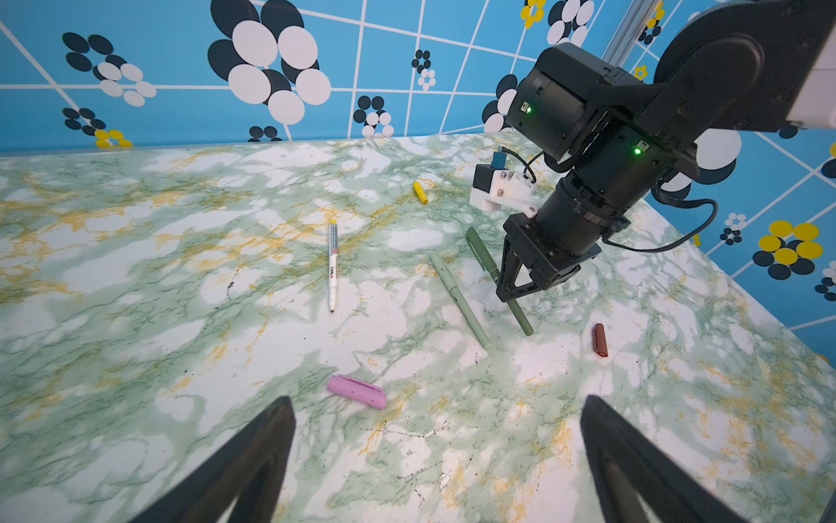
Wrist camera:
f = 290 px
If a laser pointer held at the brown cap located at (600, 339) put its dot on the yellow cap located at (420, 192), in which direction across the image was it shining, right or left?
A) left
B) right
A
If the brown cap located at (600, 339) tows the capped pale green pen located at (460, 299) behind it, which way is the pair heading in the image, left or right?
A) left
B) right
B
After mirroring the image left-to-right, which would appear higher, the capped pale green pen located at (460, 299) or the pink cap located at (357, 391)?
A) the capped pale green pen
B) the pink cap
A
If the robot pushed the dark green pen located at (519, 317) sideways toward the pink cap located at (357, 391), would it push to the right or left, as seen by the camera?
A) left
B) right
A
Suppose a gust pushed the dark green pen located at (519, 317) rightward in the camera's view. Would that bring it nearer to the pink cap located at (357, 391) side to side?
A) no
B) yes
A
